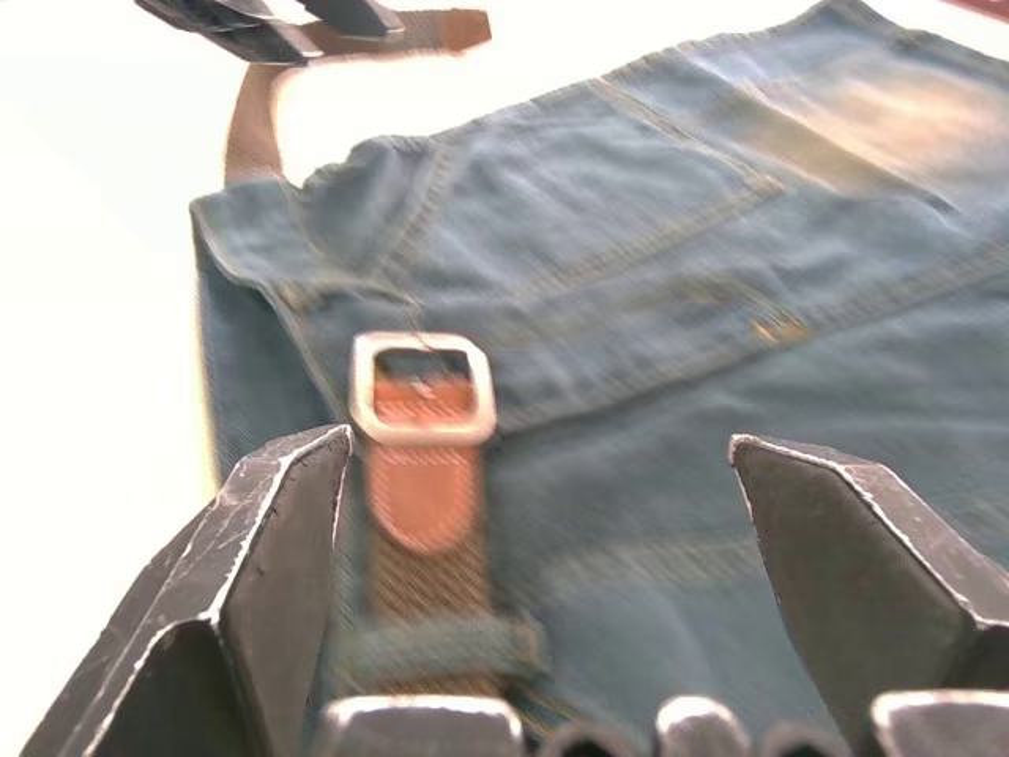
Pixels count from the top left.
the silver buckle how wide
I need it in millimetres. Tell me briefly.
Probably around 47 mm.
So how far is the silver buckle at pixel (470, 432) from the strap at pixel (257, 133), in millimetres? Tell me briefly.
Straight line: 255 mm.
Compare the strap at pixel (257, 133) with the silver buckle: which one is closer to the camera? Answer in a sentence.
The silver buckle is closer to the camera.
